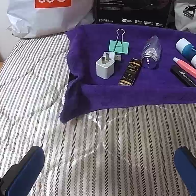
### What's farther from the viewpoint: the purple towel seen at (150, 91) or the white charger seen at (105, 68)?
white charger

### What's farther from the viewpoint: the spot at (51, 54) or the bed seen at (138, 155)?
spot at (51, 54)

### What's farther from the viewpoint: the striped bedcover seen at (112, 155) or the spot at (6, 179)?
striped bedcover seen at (112, 155)

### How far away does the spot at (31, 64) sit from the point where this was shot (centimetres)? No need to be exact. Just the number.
33

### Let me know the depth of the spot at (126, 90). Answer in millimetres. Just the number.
227

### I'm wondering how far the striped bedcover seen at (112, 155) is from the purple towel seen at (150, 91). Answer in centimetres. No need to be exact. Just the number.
11

